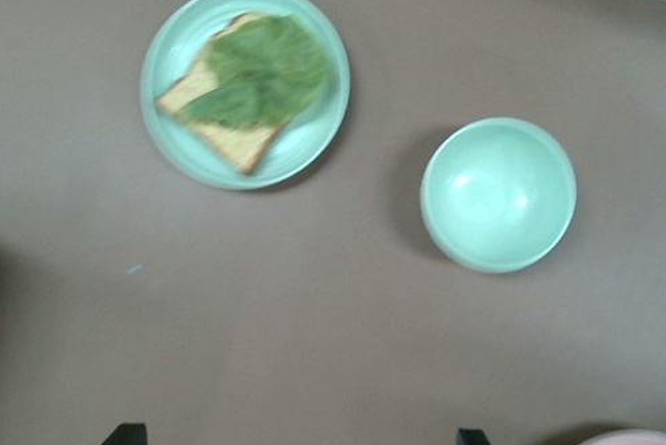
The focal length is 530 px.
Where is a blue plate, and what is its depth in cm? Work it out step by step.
Location: (210, 12)
Endpoints: (141, 86), (349, 86)
Size in the image = 349 - 141 = 208 px
Real size: about 20.5 cm
Distance = focal length * real size / size in the image = 530 * 20.5 / 208 = 52.2 cm
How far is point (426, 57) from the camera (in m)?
0.523
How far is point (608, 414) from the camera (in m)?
0.515
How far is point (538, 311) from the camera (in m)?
0.518
